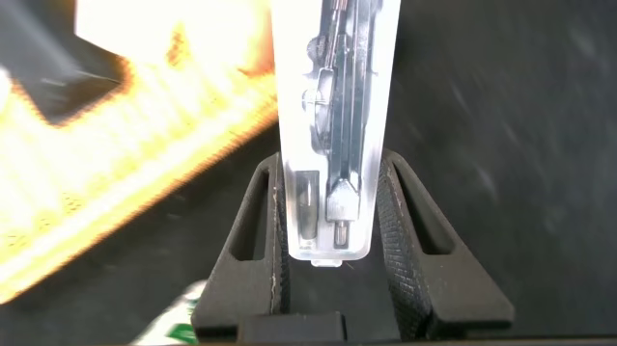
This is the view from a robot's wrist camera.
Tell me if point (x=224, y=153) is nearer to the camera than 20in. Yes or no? yes
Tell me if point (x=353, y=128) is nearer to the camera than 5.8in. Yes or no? yes
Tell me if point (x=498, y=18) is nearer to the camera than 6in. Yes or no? no
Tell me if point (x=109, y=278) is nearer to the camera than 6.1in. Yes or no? no
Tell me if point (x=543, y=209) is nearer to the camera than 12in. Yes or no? yes
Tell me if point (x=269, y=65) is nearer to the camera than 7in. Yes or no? no
